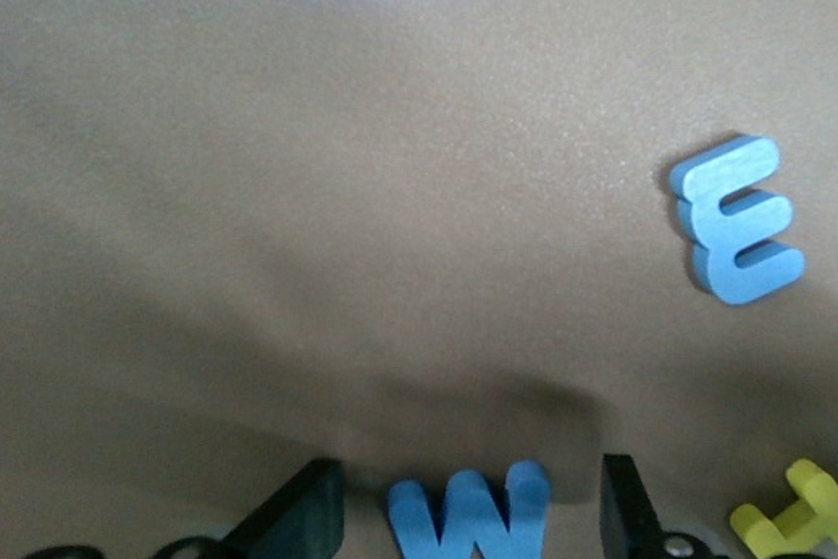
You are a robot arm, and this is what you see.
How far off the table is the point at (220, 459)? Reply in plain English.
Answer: The point at (220, 459) is 0.0 cm above the table.
